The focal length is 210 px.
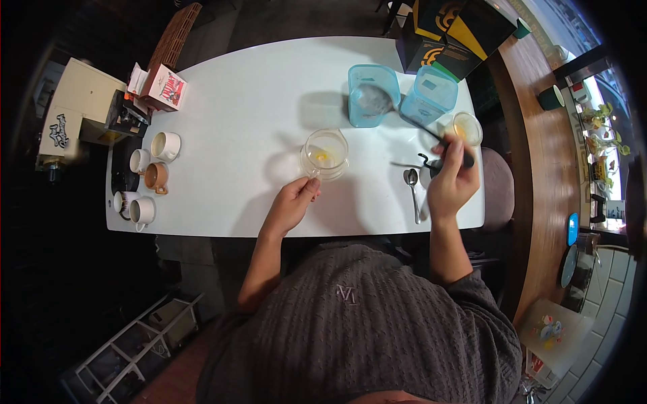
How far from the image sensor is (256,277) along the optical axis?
34.7cm

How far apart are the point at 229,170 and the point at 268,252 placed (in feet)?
0.98

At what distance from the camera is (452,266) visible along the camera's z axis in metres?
0.29

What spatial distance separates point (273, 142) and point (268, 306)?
0.40m

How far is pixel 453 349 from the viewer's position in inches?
5.54

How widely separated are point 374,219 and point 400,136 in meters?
0.23

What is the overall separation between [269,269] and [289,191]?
0.14 metres

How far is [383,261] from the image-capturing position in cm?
34.9

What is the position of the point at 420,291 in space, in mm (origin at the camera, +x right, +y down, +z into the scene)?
(122, 108, 235)

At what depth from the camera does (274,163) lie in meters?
0.51

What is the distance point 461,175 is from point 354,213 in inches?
11.68

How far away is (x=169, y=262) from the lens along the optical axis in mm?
1541

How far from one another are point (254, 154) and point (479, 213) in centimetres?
65.3

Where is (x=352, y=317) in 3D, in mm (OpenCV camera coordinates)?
(28, 119, 202)

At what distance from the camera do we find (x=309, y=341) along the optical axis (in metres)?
0.18

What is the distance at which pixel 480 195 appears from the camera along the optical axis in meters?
0.48

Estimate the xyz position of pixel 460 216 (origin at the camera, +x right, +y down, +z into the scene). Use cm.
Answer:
(36.2, 2.1, 47.7)

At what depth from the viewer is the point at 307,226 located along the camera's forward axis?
1.626 ft
